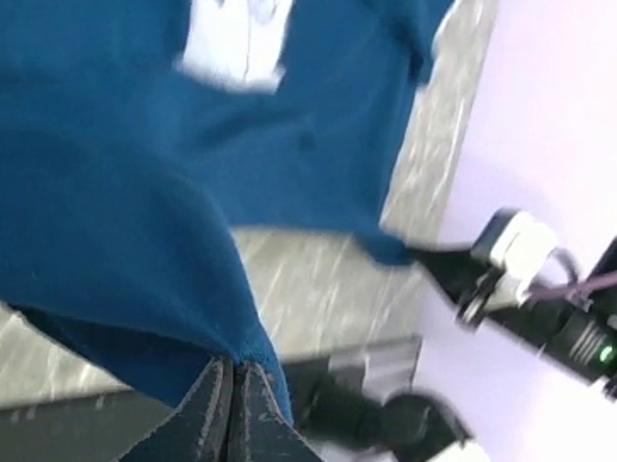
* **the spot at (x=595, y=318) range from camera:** 21.9 inches
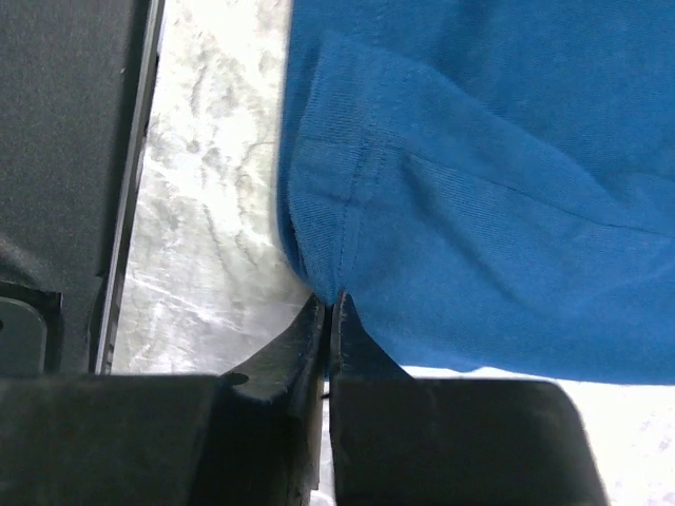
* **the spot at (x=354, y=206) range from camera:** 5.5 inches
